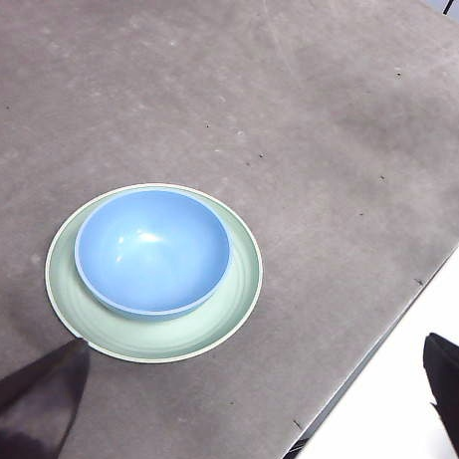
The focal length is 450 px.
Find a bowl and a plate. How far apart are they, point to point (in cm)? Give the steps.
Bowl: at (152, 251), depth ≈ 46.7 cm
Plate: at (241, 289), depth ≈ 44.8 cm
Difference across the image ≈ 9.9 cm
Depth difference = 46.7 - 44.8 = 1.9 cm
Distance = √(difference across the image² + depth difference²) = √(9.9² + 1.9²) = 10.1 cm
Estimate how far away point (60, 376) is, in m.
0.11
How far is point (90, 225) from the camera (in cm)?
41.7
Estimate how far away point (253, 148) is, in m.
0.58
